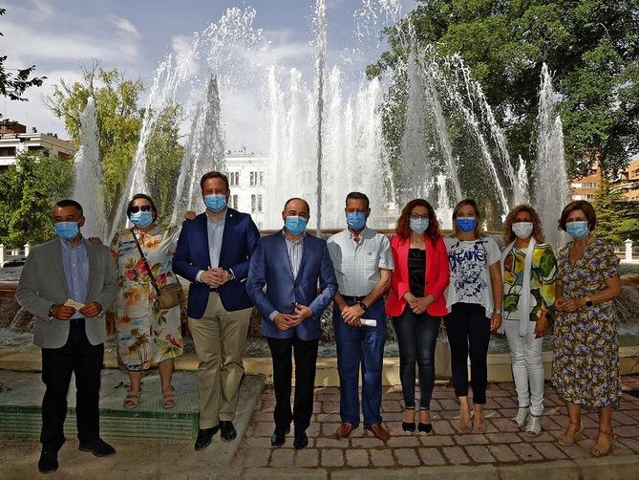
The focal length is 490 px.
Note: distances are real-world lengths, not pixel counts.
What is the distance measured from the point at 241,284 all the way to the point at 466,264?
1.94 meters

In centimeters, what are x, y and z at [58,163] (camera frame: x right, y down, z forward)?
(-2085, -615, 3940)

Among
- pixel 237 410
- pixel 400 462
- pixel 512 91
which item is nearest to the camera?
pixel 400 462

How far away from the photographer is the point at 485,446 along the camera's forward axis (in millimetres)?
3922

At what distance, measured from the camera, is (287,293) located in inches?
155

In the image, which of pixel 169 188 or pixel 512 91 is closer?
pixel 512 91

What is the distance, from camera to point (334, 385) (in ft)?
17.7

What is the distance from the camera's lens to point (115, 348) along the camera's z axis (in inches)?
250

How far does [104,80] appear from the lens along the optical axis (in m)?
29.6

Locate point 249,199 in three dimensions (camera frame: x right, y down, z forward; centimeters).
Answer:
(-702, -409, 4940)

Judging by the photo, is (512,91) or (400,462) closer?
(400,462)

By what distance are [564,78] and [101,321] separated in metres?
28.5

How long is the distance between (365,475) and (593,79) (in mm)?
26232

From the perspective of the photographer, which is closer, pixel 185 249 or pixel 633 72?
pixel 185 249

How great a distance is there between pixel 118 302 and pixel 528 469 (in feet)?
11.9

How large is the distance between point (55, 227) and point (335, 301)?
2.28 m

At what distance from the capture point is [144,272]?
4.44 meters

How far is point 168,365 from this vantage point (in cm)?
455

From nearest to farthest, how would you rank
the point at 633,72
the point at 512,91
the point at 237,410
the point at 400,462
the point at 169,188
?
1. the point at 400,462
2. the point at 237,410
3. the point at 633,72
4. the point at 512,91
5. the point at 169,188

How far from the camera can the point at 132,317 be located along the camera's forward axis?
4442 mm

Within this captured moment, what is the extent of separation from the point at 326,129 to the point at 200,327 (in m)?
17.9

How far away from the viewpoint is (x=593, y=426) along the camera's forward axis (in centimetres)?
431

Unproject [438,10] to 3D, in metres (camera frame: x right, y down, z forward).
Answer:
(7.02, -13.51, 28.70)
